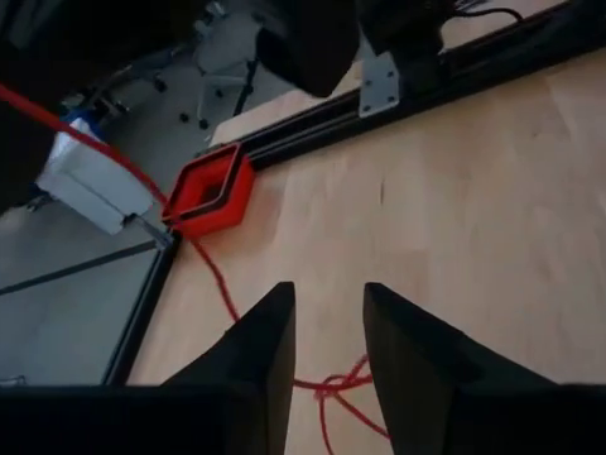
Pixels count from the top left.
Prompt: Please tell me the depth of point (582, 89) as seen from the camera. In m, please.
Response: roughly 0.376m

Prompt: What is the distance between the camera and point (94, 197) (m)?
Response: roughly 2.330m

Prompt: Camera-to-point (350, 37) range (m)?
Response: roughly 0.128m

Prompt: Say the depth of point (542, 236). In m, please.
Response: roughly 0.311m

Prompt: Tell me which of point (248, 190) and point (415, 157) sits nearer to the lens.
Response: point (415, 157)

